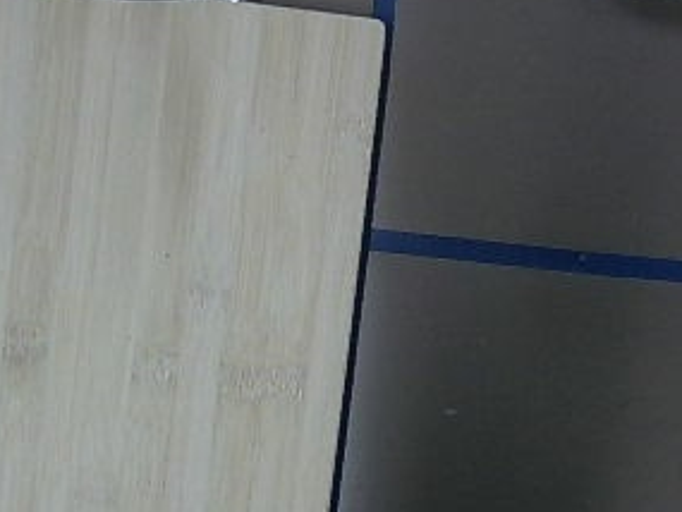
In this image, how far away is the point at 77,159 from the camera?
493mm

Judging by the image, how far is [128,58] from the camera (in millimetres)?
491

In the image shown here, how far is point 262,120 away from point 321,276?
0.073 metres

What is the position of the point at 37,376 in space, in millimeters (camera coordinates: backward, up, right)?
(-496, -54, -135)

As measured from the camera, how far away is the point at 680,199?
0.493 metres

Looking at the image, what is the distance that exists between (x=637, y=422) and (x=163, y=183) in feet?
0.781

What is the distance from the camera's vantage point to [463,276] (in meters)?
0.497

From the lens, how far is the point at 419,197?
19.55 inches

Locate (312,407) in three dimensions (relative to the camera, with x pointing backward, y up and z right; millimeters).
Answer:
(-495, -68, -13)

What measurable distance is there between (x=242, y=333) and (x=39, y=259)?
0.313 feet

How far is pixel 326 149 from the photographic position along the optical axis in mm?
490

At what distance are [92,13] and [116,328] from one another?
138mm

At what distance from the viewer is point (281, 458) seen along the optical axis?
1.629 ft

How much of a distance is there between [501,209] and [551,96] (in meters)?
0.054

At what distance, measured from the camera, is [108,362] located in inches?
19.50

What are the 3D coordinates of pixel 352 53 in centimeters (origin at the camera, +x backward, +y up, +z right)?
(-48.9, 8.8, 0.5)

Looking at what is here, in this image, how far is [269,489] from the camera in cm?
49.7

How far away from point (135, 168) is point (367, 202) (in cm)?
10.3
